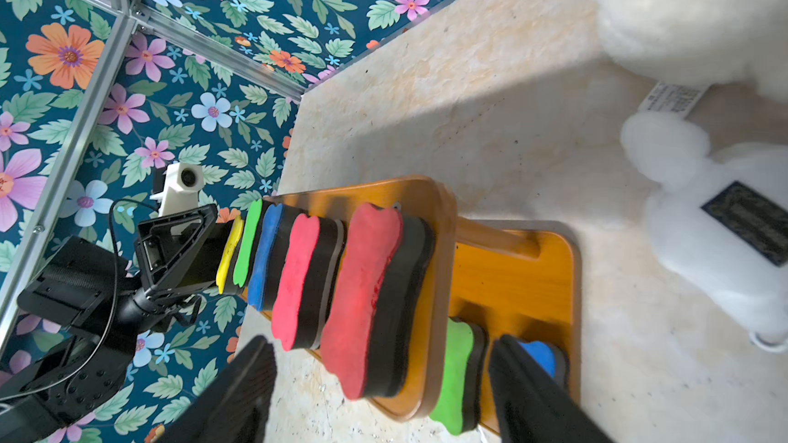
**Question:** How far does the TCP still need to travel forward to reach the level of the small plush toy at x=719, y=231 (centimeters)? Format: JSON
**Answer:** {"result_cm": 5.1}

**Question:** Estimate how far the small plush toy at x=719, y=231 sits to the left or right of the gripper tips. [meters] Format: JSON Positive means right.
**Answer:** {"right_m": 0.154}

